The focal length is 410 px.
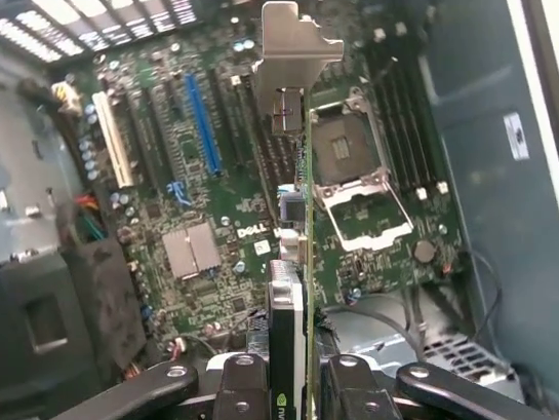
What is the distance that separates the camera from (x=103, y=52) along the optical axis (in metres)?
0.362

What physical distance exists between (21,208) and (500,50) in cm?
33.6

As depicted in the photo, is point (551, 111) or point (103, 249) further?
point (103, 249)

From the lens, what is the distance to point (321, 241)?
38.0 cm

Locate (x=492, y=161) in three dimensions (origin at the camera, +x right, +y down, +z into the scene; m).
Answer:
(0.162, -0.037, 0.308)

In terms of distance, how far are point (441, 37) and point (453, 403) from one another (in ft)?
1.053

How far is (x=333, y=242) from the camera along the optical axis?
1.249 ft

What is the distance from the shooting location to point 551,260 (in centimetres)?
27.1

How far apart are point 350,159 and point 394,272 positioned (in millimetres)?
115

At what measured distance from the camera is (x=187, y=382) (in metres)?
0.093

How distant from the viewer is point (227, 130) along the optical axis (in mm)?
370

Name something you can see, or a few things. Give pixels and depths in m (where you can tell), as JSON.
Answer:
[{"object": "motherboard", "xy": [199, 244], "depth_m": 0.367}, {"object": "gpu", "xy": [295, 295]}, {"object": "CPU socket", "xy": [359, 177], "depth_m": 0.377}]

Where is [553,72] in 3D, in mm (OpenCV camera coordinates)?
(156, -79, 231)

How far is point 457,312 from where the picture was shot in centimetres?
40.4

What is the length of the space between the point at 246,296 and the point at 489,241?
21.9 cm

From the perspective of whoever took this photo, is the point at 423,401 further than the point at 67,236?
No

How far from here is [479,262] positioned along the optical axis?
1.217ft

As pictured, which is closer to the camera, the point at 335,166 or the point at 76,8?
the point at 76,8
